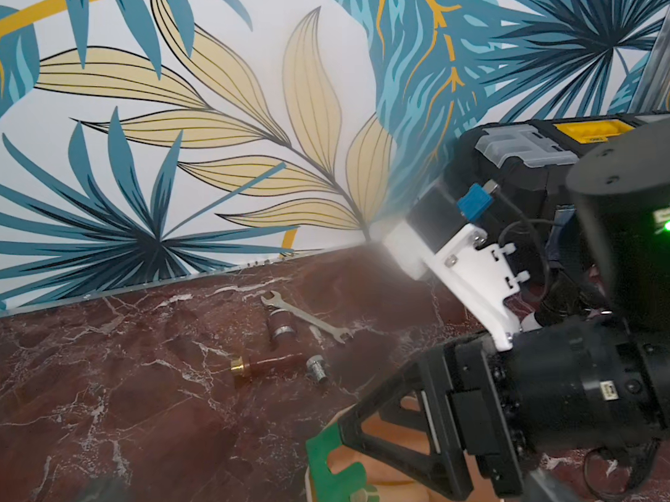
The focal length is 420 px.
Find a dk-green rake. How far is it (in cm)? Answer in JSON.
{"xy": [336, 487], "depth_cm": 28.8}
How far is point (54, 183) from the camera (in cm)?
55.3
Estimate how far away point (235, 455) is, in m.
0.43
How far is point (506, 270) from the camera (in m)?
0.25
